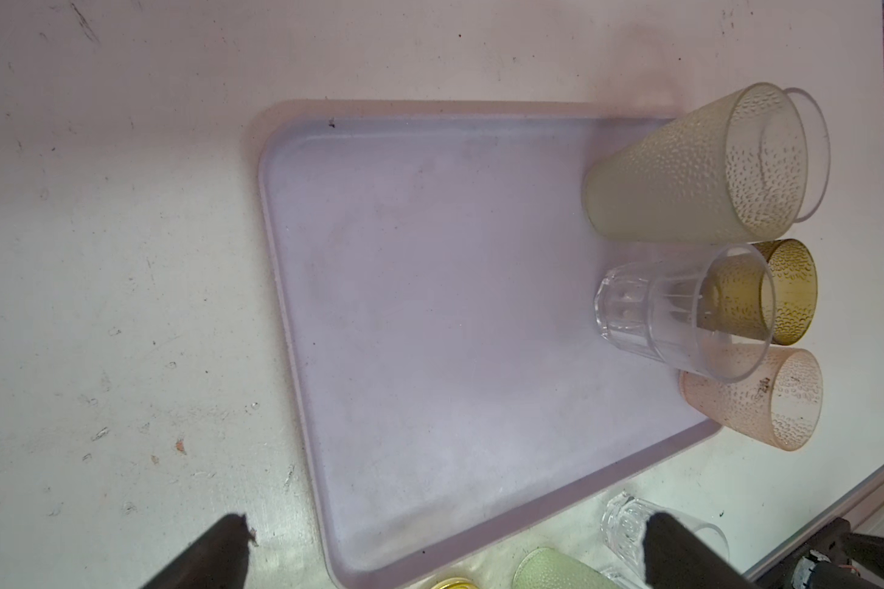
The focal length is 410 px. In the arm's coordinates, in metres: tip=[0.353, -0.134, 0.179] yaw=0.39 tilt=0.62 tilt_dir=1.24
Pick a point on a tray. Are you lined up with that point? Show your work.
Tray: pixel (476, 412)
Spot straight below the gripper: (327, 396)
Offset right in the image ~ 0.102 m
Offset up in the image ~ -0.020 m
Image right, in the arm's axes = (cos(yaw), sin(yaw)) = (cos(0.39), sin(0.39)) = (0.925, 0.380)
Image up, in the arm's axes = (-sin(yaw), cos(yaw)) = (-0.380, 0.925)
Move = offset right * image right + offset up * image up = 0.102 * (0.925, 0.380) + (-0.020) * (-0.380, 0.925) = (0.102, 0.020) m
Target = tip + move = (0.353, -0.134) + (0.102, 0.020) = (0.455, -0.114) m
Distance to move = sqrt(0.102**2 + 0.020**2) = 0.104 m
Lined up (within 0.02 m)? 0.104 >= 0.02, so no
